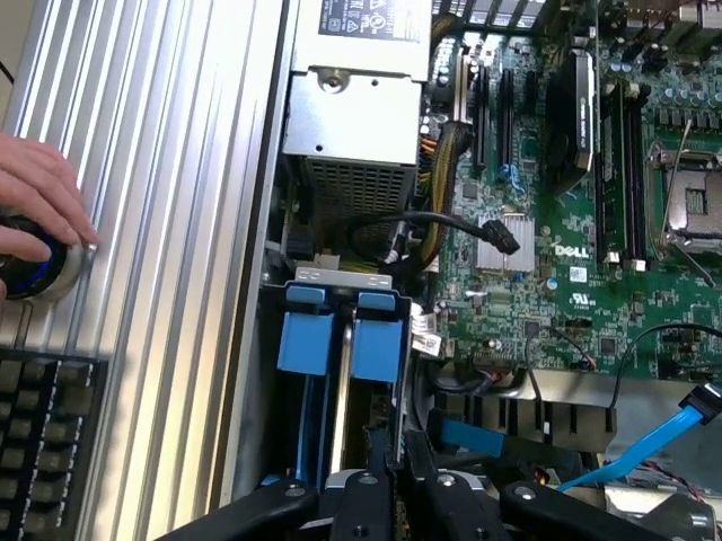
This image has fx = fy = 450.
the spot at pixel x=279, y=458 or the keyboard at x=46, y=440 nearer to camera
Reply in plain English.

The closer one is the spot at pixel x=279, y=458.

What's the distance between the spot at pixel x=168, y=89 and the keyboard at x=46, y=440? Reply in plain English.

Close to 12.0 inches.

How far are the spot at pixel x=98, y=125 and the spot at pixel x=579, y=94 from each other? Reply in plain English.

About 15.6 inches apart.

